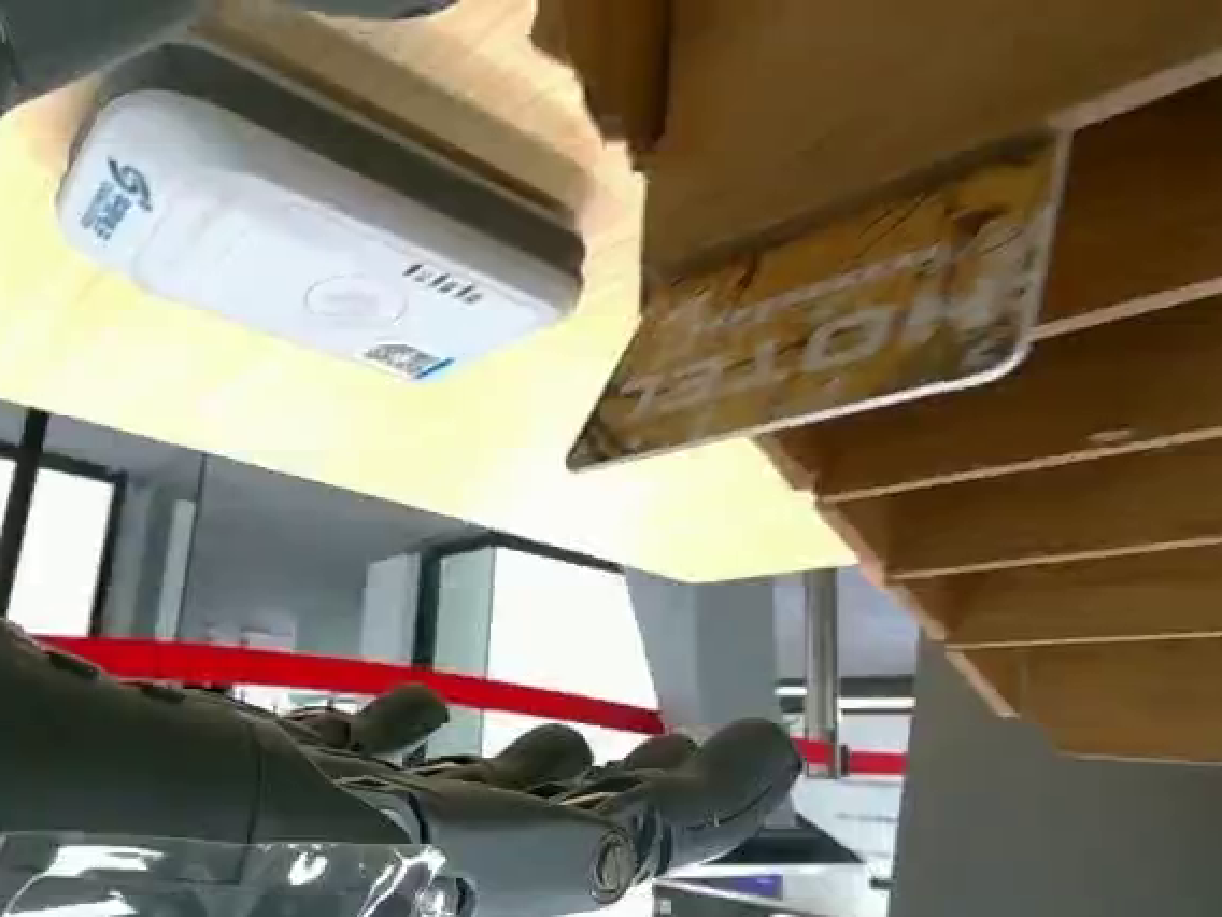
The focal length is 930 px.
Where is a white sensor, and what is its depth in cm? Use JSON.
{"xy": [313, 237], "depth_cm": 22.9}
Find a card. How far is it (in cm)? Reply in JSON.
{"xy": [818, 313], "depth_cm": 10.2}
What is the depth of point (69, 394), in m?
0.420
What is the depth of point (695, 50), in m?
0.137
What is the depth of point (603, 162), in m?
0.241
